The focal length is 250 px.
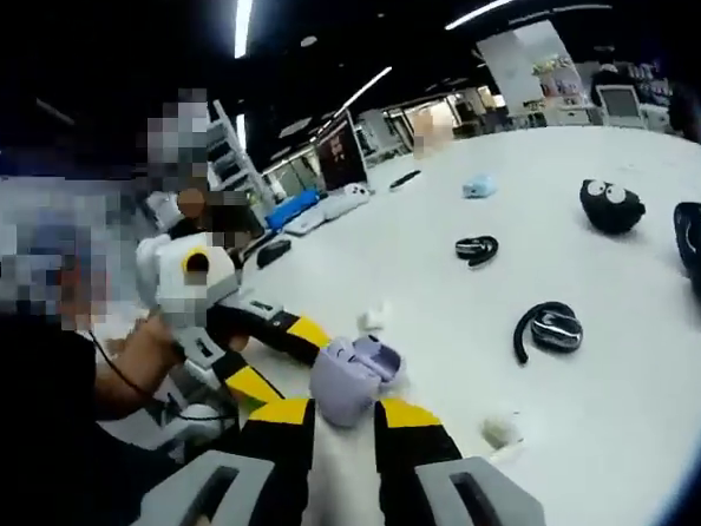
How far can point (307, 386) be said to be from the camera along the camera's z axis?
16.6 centimetres

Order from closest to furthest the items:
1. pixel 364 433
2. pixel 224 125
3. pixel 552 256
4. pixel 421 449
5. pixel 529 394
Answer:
pixel 421 449 → pixel 529 394 → pixel 364 433 → pixel 552 256 → pixel 224 125

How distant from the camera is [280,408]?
84 millimetres

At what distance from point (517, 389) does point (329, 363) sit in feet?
0.335

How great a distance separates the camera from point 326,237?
1.676 feet

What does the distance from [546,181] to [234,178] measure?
2091mm

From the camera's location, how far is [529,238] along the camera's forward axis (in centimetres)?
18.5

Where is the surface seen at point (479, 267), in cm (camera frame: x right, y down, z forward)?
(10.8, 0.2, 19.0)

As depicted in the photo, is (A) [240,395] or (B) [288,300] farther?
(B) [288,300]

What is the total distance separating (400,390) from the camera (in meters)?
0.128

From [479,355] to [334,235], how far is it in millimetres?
401

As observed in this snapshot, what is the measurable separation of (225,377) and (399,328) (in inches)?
4.99

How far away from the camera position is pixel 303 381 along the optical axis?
172mm

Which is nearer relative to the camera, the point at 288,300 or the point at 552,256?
the point at 552,256

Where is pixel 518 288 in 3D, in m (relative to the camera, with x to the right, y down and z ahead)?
(0.118, 0.016, 0.146)

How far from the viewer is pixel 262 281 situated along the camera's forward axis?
469 millimetres

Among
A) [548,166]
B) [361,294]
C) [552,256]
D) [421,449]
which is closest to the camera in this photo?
[421,449]

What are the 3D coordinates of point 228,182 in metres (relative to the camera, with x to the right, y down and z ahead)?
(-1.011, -0.692, 1.830)

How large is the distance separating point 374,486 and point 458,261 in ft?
0.626

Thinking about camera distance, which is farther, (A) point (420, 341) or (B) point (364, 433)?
(A) point (420, 341)

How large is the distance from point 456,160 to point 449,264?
0.537m

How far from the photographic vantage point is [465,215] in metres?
0.289

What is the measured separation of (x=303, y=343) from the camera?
0.170m
